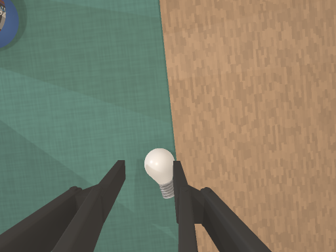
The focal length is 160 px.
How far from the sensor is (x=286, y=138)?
92.3 cm

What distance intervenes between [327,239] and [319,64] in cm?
103.5

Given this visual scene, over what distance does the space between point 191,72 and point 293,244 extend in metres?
1.195

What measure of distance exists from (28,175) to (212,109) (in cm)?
85.3

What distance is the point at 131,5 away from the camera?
0.186 m

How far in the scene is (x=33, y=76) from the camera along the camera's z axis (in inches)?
7.50

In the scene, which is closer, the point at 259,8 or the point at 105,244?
the point at 105,244

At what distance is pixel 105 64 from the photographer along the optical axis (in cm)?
18.9

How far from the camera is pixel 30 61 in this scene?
0.622 feet

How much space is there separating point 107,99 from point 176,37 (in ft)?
2.804

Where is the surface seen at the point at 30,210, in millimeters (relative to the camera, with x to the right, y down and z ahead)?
(-171, 105, 199)

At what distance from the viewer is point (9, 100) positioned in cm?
19.2

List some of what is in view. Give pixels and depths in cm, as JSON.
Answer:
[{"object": "bulb", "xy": [161, 170], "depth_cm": 16.1}]

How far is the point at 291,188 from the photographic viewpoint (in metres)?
0.937

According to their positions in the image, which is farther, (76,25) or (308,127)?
(308,127)

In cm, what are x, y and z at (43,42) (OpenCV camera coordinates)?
(-14.7, -9.9, 18.9)

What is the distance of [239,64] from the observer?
0.903 metres

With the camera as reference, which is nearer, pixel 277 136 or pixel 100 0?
pixel 100 0
